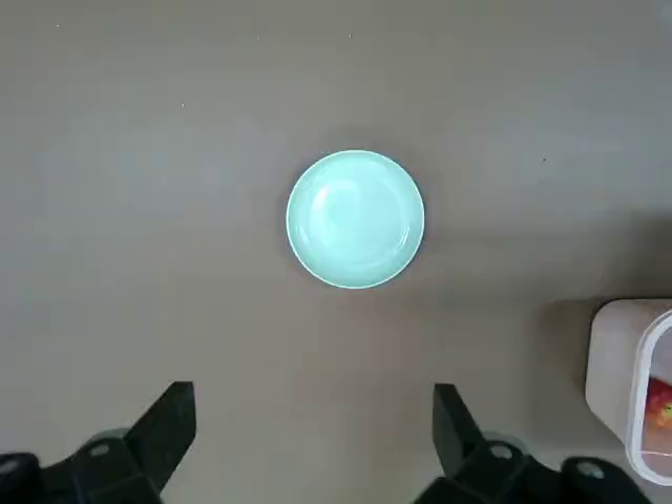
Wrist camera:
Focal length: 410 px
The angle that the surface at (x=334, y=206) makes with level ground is 3 degrees.
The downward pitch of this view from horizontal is 83 degrees.
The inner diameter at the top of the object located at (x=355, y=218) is 18 centimeters.
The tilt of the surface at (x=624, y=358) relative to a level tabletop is 79 degrees.
